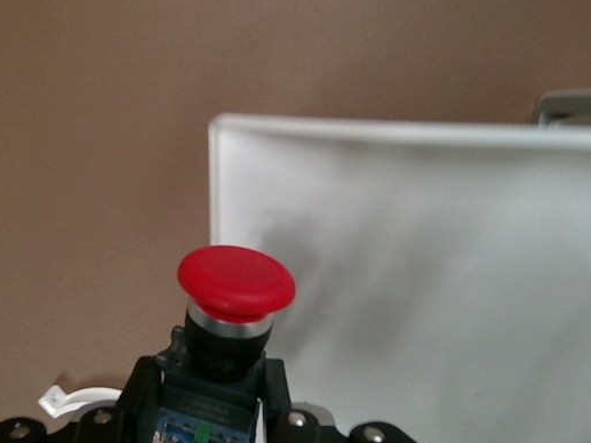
What depth would a depth sensor at the camera report for the red button located at (238, 284)? (Unit: inches)
The red button located at (238, 284) sits about 5.7 inches away.

Hey, how wide's the red button located at (238, 284)? (Unit: inches)
The red button located at (238, 284): about 1.5 inches.

